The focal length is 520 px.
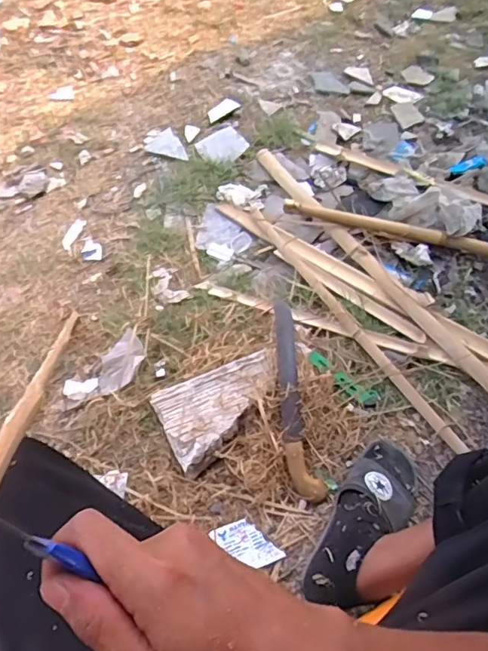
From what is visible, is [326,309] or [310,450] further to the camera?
[326,309]

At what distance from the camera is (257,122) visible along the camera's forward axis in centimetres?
127.4

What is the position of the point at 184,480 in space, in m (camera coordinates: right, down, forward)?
(-0.093, 0.245, 0.813)

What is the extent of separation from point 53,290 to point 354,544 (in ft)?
2.479

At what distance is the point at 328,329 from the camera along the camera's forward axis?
36.64 inches

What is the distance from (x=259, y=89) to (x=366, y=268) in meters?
0.673

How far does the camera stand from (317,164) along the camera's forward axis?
3.992ft

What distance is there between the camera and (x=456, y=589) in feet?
1.406

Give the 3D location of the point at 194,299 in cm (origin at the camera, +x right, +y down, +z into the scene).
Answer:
(-9.4, -4.9, 100.4)

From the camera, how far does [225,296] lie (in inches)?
39.67

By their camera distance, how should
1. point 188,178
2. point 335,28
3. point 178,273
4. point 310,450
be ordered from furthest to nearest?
1. point 335,28
2. point 188,178
3. point 178,273
4. point 310,450

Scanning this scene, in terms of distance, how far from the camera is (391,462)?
0.783 meters

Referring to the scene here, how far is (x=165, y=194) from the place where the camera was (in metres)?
1.181

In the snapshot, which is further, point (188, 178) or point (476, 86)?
point (476, 86)

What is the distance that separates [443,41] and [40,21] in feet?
3.847

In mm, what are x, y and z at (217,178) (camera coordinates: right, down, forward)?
(-59, -333, 1178)

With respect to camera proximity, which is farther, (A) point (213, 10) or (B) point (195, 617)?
(A) point (213, 10)

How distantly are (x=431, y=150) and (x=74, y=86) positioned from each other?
964 mm

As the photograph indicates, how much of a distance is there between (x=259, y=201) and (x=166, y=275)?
0.843 ft

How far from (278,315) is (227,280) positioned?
19.6cm

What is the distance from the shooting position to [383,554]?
591 millimetres

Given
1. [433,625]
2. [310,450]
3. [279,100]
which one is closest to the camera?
[433,625]

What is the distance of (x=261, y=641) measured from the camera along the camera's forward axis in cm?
21.9
